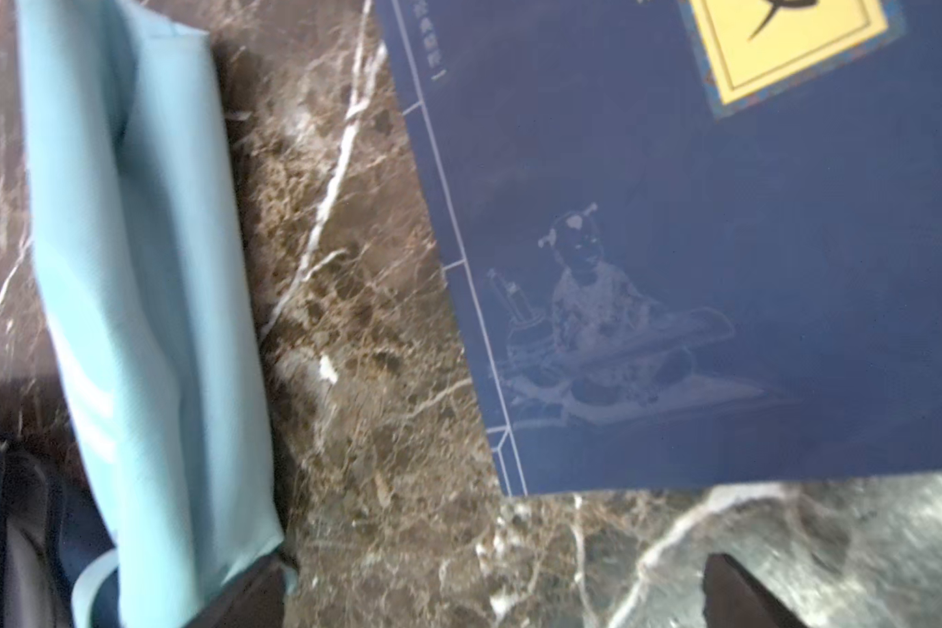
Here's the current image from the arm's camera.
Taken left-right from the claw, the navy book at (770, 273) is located 71 mm to the right.
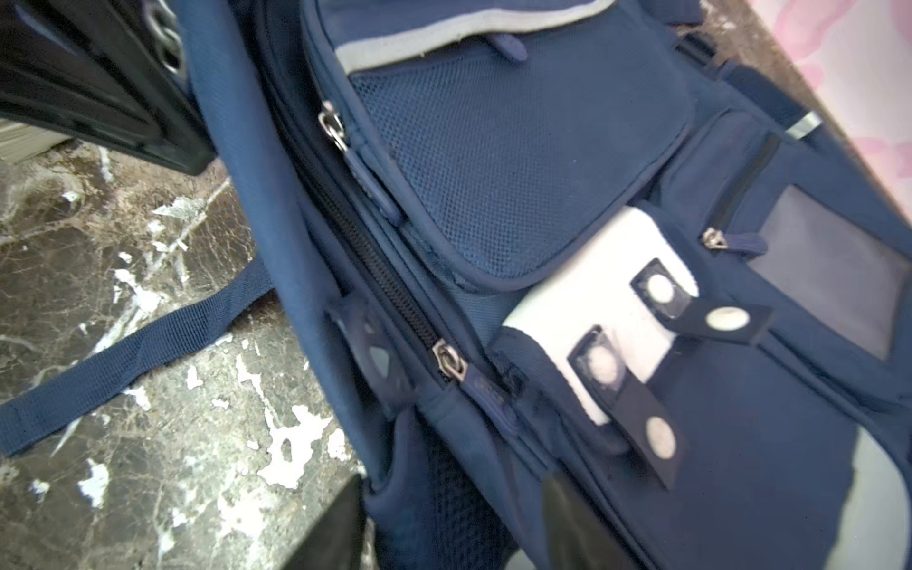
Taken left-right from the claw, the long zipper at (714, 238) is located 142 mm to the right.
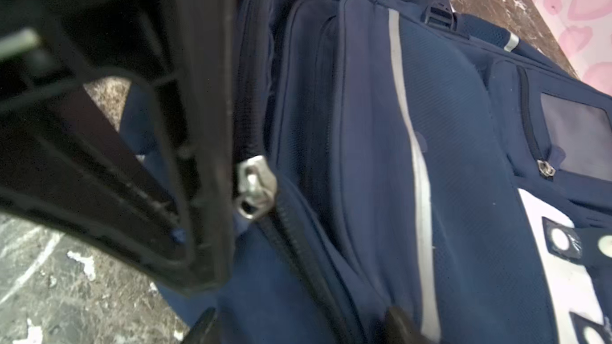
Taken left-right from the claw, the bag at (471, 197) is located 97 mm to the right.
